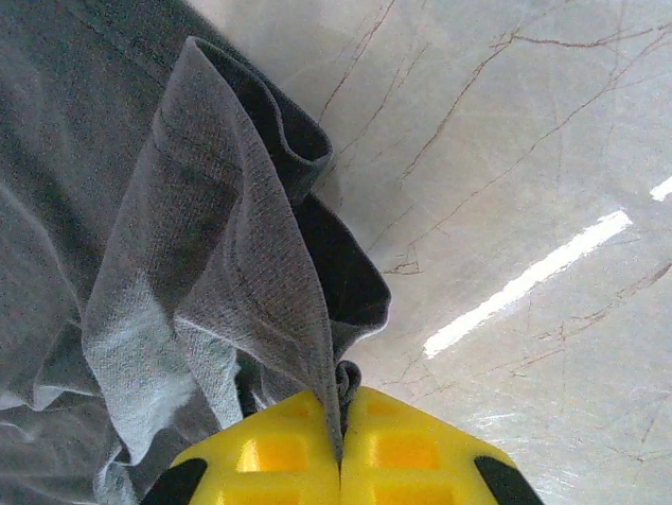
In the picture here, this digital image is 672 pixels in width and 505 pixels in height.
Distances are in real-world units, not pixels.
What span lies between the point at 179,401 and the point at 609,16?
190 mm

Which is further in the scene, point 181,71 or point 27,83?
point 27,83

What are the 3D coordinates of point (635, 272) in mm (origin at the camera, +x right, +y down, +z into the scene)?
(75, 5, 104)

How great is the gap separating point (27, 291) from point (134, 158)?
11.6 cm

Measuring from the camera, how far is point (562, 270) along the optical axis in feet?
0.36

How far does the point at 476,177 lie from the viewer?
10.4cm

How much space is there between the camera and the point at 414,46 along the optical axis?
9.2cm

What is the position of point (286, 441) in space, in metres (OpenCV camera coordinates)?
(-0.008, 0.032, 0.070)

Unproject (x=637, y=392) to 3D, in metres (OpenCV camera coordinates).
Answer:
(0.089, 0.041, 0.123)

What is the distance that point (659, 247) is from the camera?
0.325 ft

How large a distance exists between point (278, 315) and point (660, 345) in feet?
0.34

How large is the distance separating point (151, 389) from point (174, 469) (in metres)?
0.11

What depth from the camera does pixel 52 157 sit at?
0.15 meters

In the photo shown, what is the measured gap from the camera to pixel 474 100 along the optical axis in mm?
94

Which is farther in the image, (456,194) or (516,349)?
(516,349)

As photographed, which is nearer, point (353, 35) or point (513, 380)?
point (353, 35)

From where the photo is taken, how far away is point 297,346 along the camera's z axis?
3.53 inches

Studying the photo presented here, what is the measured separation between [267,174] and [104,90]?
0.248 feet

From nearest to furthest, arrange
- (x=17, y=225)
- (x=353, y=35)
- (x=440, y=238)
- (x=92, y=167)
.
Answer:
(x=353, y=35) < (x=440, y=238) < (x=92, y=167) < (x=17, y=225)

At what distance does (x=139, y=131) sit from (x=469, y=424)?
152mm

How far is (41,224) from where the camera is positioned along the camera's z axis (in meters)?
0.16

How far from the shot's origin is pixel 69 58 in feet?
0.40

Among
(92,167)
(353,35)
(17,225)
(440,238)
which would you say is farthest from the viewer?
(17,225)
